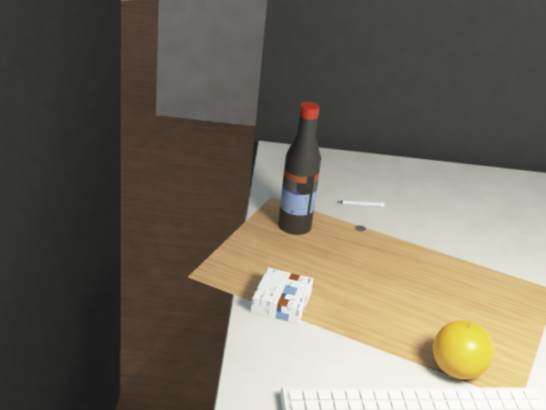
> Would point (519, 253) be farther from the viewpoint than the box at pixel (282, 295)?
yes
> At what distance from the camera does the pen at pixel (362, 203) appear?
154 centimetres
> Can you tell how far point (84, 15) is from the camera?
135 centimetres
